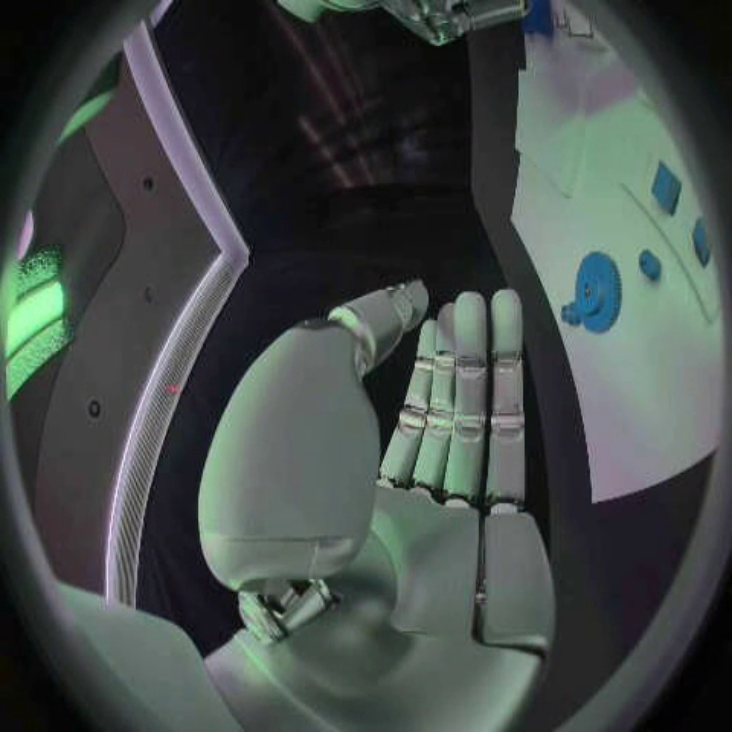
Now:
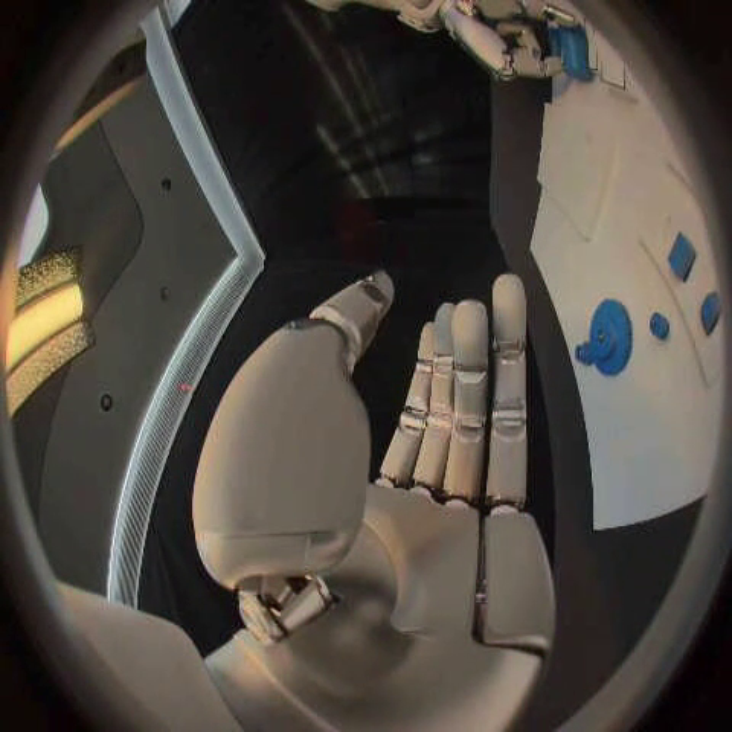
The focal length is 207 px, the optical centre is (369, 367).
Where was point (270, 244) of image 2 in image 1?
[255, 239]
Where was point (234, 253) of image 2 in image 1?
[218, 250]
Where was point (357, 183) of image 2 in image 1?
[340, 173]
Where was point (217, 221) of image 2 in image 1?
[201, 219]
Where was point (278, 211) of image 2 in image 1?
[262, 205]
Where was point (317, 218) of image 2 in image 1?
[301, 211]
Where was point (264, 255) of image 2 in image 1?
[249, 251]
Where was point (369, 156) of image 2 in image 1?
[352, 145]
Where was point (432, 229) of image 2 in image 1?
[416, 215]
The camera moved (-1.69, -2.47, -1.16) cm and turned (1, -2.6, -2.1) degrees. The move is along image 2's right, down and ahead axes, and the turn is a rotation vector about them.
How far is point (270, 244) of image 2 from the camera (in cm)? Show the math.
Match in image 1: (255, 239)
Lens distortion: too large to triangulate
Depth by eye ≈ 149.0 cm
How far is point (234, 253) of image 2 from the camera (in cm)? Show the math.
Match in image 1: (218, 250)
Lens distortion: too large to triangulate
Depth by eye ≈ 128.8 cm
